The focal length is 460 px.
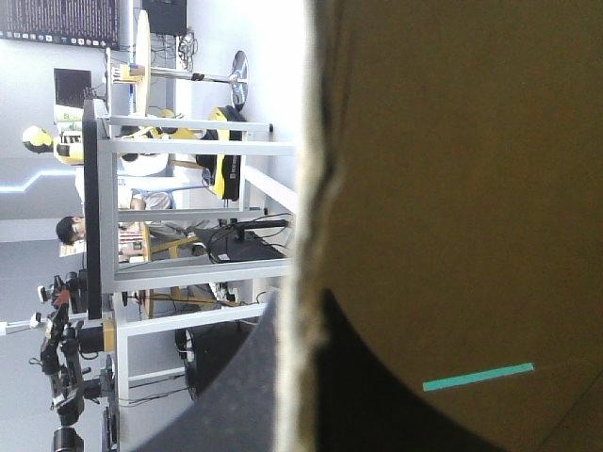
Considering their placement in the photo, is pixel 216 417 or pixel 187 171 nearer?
pixel 216 417

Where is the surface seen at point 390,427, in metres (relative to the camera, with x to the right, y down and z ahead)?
(0.012, 0.030, 0.063)

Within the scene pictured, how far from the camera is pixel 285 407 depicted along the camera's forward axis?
0.074 metres

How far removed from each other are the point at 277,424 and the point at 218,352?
3.932 m

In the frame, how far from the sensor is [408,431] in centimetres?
6.1

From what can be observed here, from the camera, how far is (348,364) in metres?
0.081

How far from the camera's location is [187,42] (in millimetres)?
4628

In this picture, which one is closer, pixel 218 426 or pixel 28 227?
pixel 218 426

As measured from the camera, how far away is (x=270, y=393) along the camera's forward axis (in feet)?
0.239

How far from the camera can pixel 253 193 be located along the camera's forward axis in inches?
138.49

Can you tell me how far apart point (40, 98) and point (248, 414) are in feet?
16.979

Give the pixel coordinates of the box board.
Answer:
(452, 187)

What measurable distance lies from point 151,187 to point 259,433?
4.366 meters

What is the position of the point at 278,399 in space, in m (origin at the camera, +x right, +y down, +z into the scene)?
(-0.003, 0.030, 0.072)

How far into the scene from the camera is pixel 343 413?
67mm

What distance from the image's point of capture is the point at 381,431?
0.062 metres
